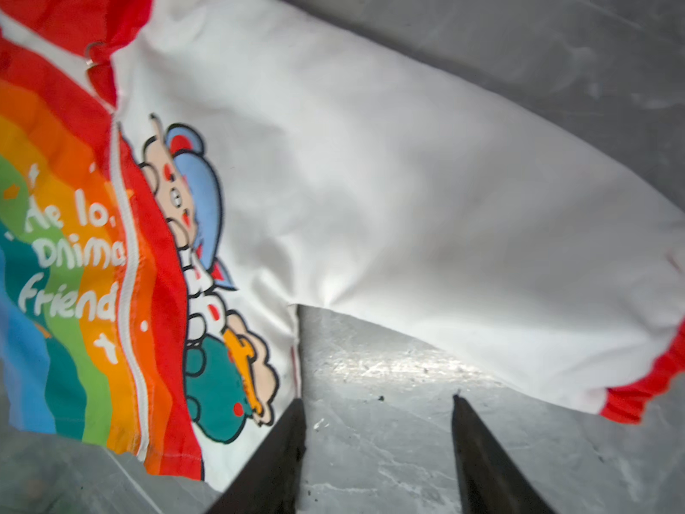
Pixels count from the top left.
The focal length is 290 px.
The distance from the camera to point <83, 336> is 0.270 metres.
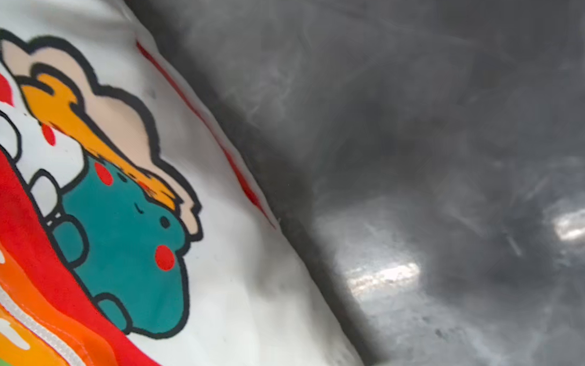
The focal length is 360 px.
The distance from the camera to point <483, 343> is 0.119 metres.
